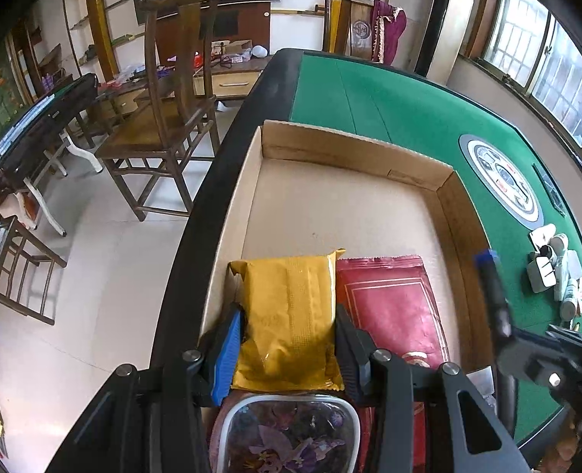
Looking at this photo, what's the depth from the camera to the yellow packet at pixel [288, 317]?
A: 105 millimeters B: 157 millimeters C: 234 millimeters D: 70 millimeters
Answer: A
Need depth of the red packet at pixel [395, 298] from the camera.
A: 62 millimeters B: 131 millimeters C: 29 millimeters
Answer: B
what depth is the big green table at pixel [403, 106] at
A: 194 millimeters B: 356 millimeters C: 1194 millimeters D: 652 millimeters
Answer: B
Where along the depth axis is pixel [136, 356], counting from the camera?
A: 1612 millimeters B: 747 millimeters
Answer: B
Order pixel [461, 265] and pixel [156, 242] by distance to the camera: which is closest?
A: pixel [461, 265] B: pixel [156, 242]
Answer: A
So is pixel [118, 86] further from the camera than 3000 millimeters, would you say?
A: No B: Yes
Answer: A
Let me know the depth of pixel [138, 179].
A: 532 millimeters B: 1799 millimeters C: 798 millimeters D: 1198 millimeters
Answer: D
